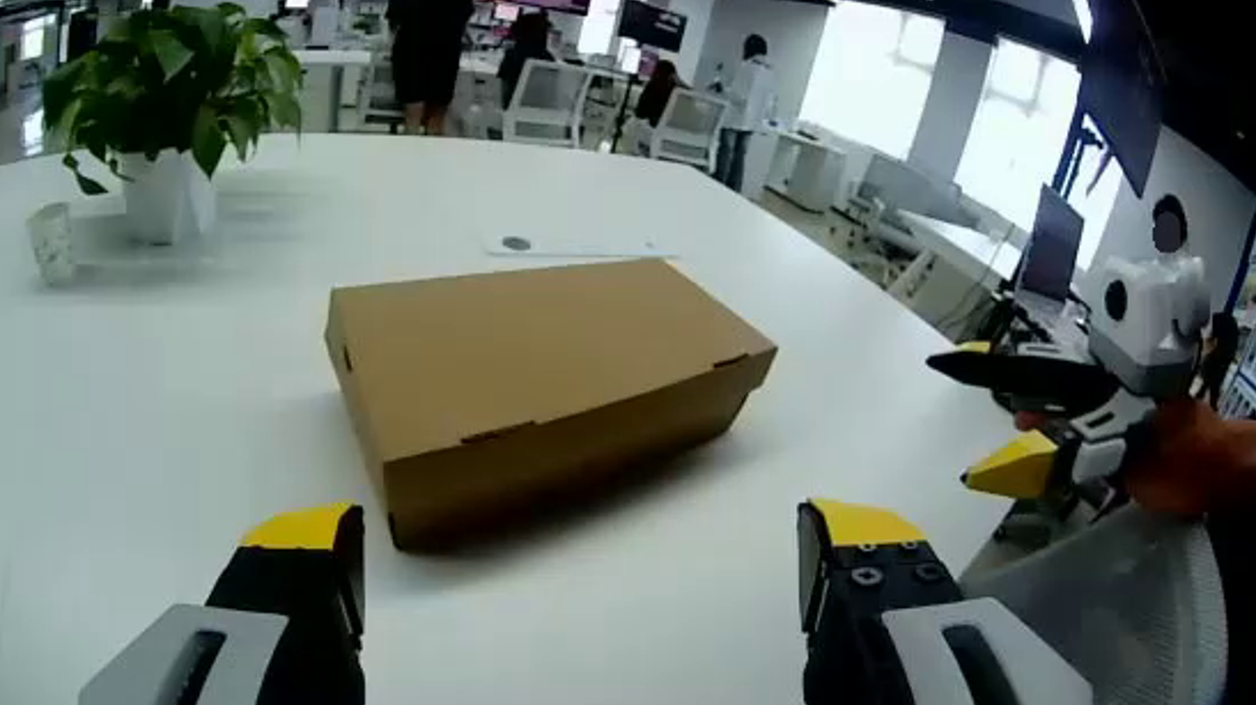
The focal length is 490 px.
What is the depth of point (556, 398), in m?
0.261
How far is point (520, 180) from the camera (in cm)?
89.3
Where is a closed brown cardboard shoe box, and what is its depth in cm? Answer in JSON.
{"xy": [540, 382], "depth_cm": 27.0}
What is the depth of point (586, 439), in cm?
27.8
